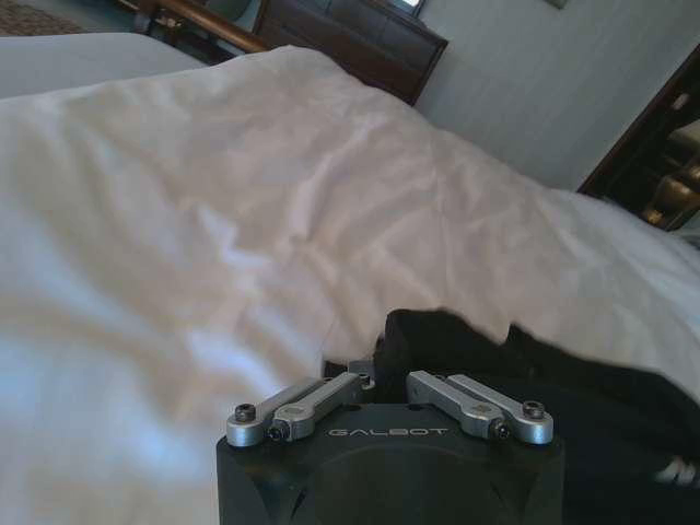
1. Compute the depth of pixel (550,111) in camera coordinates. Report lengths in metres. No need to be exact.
About 3.19 metres.
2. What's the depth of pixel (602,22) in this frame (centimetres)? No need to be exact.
About 290 centimetres.
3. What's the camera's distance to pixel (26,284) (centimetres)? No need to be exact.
About 24 centimetres.
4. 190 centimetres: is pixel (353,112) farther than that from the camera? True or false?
False.
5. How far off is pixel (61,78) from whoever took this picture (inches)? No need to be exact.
About 34 inches.
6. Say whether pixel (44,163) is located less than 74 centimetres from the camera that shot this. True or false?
True.
